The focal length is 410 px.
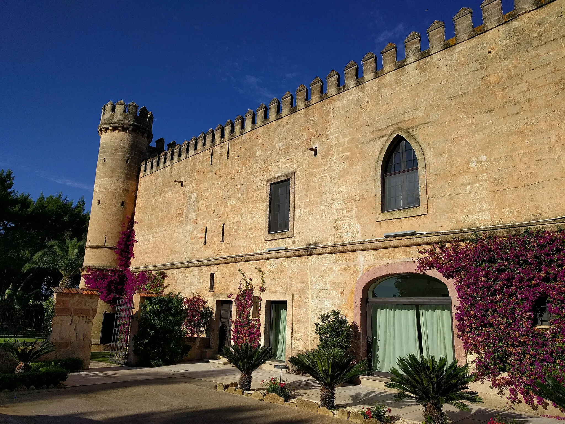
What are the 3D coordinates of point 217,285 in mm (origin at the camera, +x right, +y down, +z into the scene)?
(-2352, 2661, 14812)

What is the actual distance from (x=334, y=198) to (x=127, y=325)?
25.2 feet

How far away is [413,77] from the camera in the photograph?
10617 millimetres

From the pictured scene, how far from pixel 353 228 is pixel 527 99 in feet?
16.1

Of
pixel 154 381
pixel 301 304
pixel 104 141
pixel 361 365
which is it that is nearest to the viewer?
pixel 361 365

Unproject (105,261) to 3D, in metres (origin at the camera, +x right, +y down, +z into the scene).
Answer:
(-8.22, 2.28, 18.98)

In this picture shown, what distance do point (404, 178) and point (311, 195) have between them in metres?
3.01

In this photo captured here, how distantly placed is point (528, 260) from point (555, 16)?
513cm

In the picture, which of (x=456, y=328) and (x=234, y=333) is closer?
(x=456, y=328)

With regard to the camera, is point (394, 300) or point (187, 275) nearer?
point (394, 300)

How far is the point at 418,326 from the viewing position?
9461mm

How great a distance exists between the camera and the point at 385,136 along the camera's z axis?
10883mm

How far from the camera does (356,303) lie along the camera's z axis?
10.4 meters

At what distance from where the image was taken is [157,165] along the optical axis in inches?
774

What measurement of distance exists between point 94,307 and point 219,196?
6.10 metres

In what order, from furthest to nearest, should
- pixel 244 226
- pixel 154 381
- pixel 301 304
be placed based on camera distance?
pixel 244 226 > pixel 301 304 > pixel 154 381

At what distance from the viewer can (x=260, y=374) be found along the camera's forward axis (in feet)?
37.2

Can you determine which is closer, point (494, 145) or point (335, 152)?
point (494, 145)

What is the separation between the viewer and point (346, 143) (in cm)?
1178

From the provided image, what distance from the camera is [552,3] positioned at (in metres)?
8.54

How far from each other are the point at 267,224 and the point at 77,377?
683cm

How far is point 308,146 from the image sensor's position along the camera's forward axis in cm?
1295

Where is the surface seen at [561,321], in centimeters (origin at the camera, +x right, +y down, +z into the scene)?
(481, 189, 705)
